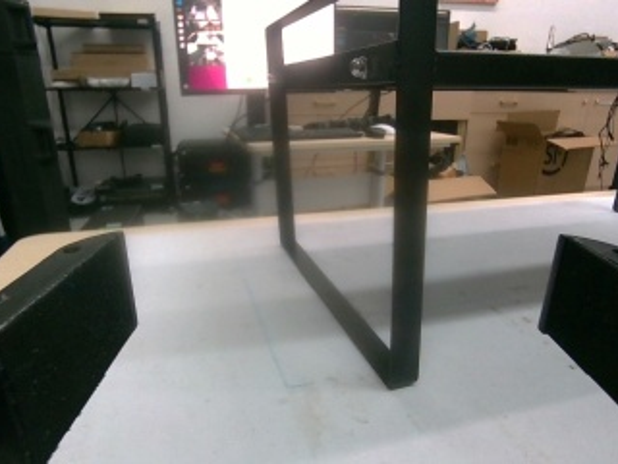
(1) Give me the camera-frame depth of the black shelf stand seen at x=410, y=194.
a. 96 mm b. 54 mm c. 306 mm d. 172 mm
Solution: d. 172 mm
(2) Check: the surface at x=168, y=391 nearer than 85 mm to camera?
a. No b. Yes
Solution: a. No
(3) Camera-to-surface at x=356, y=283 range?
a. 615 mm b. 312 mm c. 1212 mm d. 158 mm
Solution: b. 312 mm
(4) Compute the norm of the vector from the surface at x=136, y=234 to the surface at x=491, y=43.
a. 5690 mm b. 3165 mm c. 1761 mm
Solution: b. 3165 mm
